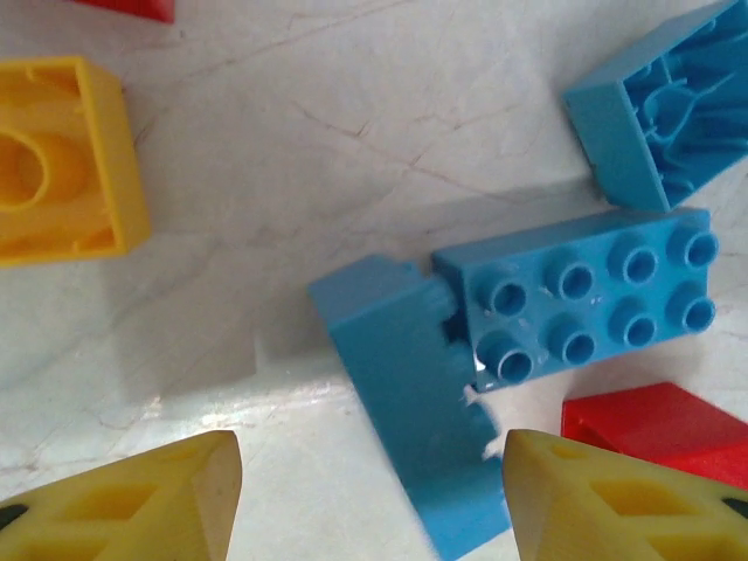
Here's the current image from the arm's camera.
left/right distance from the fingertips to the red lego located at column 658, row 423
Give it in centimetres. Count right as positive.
7.8
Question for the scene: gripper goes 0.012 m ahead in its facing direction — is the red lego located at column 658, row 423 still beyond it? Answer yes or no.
Yes
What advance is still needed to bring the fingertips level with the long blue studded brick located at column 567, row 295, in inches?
0.8
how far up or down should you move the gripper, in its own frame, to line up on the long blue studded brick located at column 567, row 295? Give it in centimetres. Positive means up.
2.6
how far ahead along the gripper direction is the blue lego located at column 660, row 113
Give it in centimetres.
4.3
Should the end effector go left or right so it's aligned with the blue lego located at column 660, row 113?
right
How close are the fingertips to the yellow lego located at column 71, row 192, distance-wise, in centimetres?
7.5
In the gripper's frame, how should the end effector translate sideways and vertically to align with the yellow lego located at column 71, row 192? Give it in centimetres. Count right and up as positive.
-5.4, 5.1
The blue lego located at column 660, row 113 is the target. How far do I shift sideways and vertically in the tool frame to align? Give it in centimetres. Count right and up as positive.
6.7, 6.1
